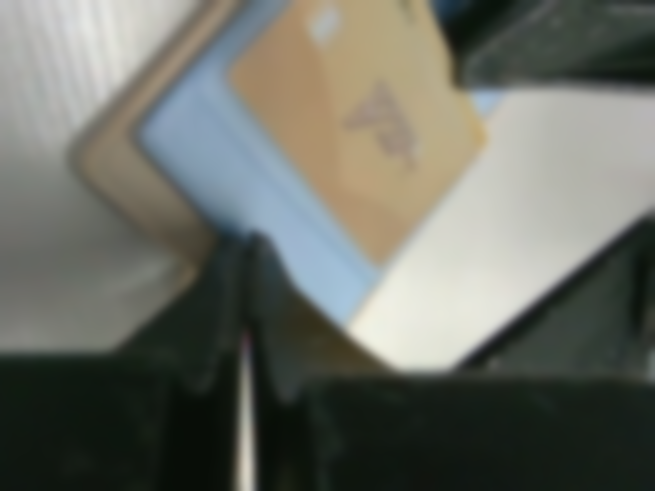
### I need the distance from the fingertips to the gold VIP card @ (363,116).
approximately 4.6 centimetres

